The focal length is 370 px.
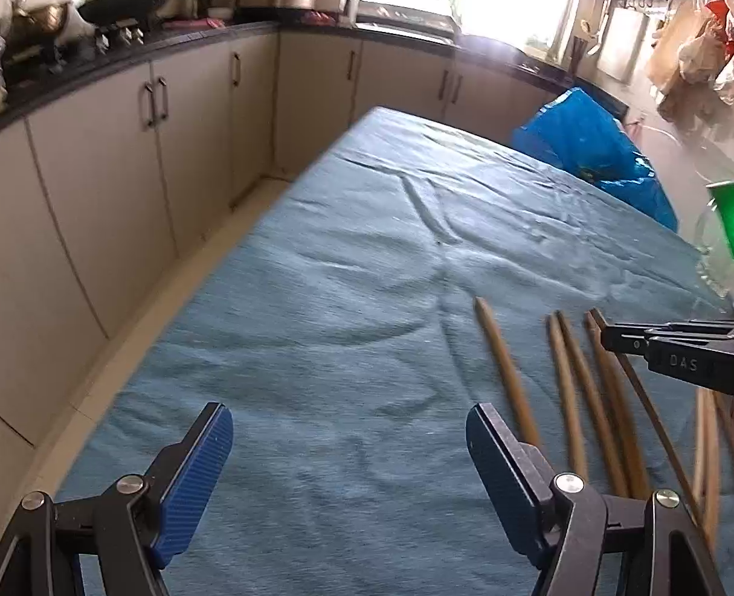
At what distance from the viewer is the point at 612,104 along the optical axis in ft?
3.866

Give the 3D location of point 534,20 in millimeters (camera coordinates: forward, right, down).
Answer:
(1402, 897, -1461)

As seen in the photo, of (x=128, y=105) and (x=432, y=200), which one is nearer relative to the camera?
(x=432, y=200)

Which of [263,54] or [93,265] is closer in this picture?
[93,265]

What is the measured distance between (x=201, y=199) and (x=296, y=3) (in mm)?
903

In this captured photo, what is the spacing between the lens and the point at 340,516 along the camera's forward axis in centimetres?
14.3

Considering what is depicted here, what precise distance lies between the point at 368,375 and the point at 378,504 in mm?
72

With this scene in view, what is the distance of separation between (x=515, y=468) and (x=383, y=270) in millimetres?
200

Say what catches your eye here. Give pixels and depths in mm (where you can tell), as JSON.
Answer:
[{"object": "wok", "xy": [127, 5]}, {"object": "blue cloth", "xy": [354, 292], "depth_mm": 243}]

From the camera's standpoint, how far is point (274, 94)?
4.695ft

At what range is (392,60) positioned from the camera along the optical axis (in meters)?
1.241

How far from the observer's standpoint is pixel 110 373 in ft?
2.884

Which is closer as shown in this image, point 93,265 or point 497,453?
point 497,453

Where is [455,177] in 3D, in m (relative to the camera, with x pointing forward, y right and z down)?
(0.405, 0.102, -0.138)

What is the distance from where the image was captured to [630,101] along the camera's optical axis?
105.1 centimetres

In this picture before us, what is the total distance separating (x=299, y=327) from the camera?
0.700 ft

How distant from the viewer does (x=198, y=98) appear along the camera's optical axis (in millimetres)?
946

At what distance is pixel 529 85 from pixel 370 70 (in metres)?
0.629
